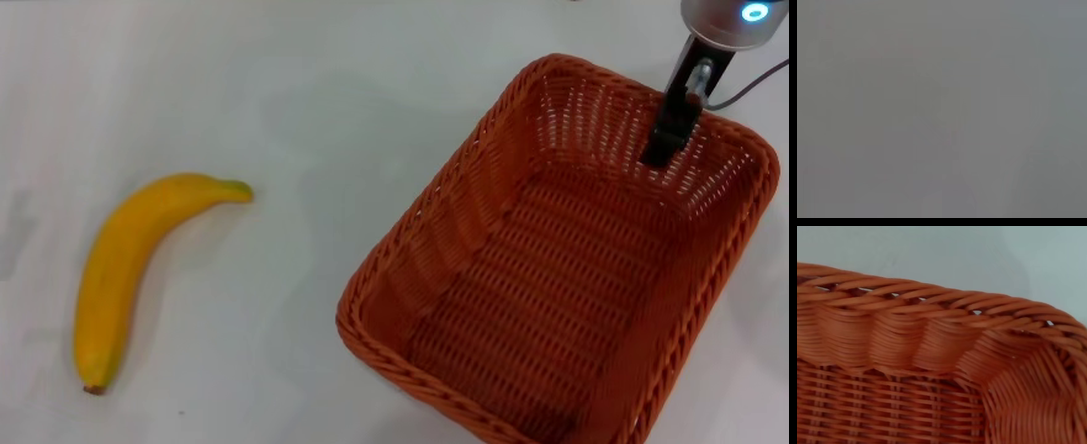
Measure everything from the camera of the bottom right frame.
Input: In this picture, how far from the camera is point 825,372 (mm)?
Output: 206 mm or so.
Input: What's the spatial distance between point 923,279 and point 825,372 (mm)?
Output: roughly 84 mm
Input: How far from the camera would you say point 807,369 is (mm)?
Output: It's about 206 mm away.
